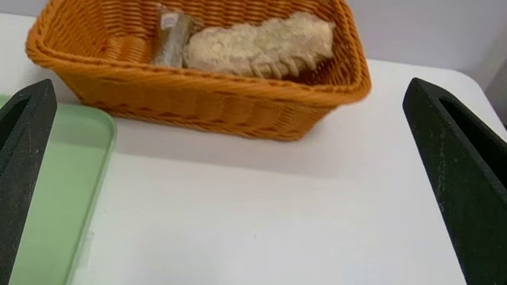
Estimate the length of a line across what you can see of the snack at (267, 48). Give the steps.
Real span ≈ 14.3 cm
Edges: (185, 63), (332, 38)
Apparent span = √((332 - 185)² + (63 - 38)²) = 149 px
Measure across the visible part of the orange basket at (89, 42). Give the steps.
Real span ≈ 29.2 cm
Edges: (32, 27), (368, 73)
Apparent span = √((368 - 32)² + (73 - 27)²) = 339 px
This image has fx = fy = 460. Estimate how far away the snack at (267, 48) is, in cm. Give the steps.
Depth = focal length × real span / apparent span = 460 × 14.3 / 149 = 44.1 cm
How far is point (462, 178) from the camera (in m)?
0.099
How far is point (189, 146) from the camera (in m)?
0.435
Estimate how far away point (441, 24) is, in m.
0.529
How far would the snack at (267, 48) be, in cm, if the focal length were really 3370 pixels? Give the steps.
Depth = focal length × real span / apparent span = 3370 × 14.3 / 149 = 323.4 cm
